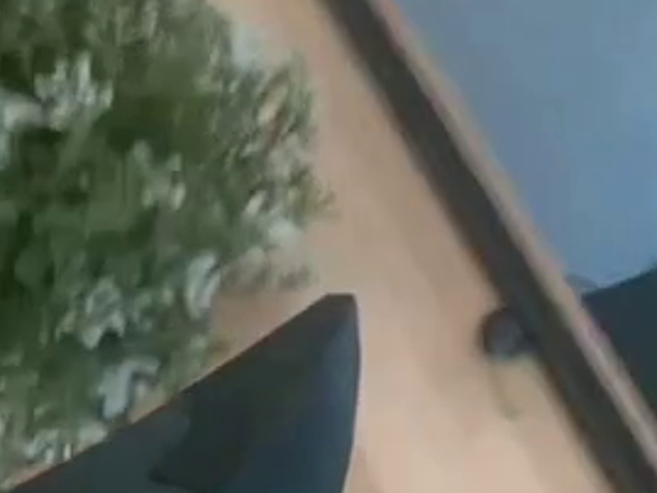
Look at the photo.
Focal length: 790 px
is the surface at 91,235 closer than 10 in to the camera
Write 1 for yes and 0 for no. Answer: 1
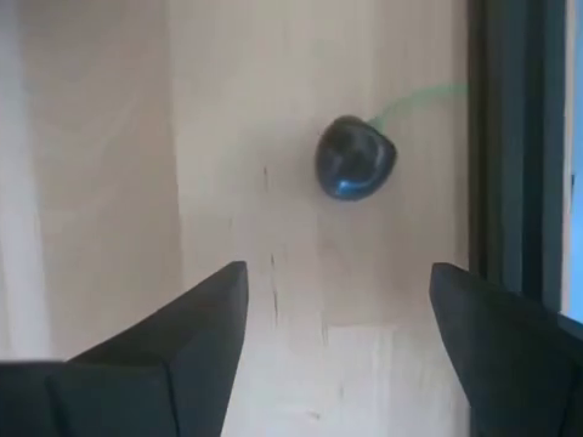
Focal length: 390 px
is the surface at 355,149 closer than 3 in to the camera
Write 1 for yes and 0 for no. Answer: 0
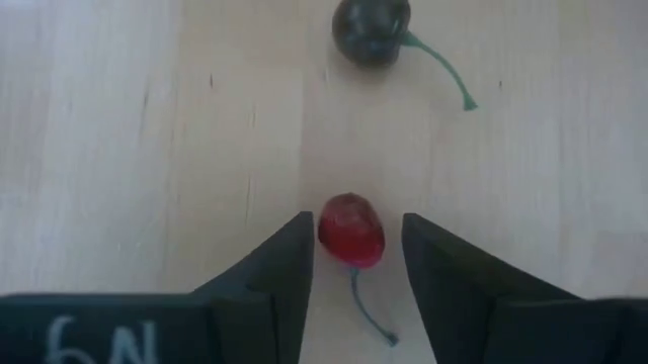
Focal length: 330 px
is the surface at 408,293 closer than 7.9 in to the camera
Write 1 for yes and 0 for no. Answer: 1
